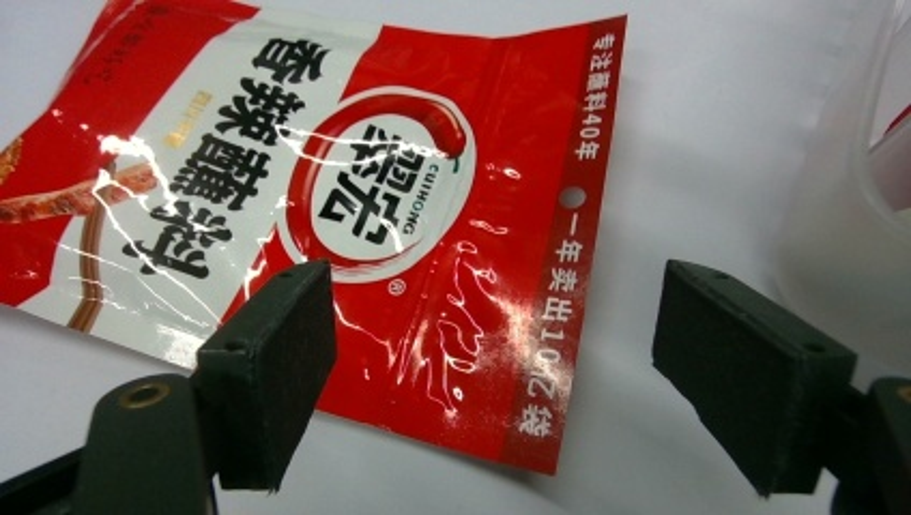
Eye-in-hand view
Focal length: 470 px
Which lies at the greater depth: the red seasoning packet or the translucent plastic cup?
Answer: the red seasoning packet
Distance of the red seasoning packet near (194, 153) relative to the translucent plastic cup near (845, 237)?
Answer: 19.1 centimeters
